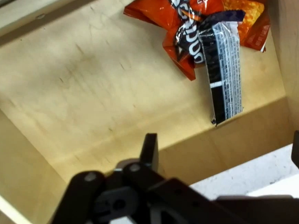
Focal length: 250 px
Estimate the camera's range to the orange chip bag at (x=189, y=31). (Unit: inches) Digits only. 9.2
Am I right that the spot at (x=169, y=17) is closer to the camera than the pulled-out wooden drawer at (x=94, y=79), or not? yes
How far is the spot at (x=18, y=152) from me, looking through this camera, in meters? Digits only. 0.327
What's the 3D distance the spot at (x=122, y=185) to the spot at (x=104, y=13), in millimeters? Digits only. 225
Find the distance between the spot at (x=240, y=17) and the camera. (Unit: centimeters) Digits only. 23.0
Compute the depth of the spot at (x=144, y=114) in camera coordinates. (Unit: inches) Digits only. 13.3
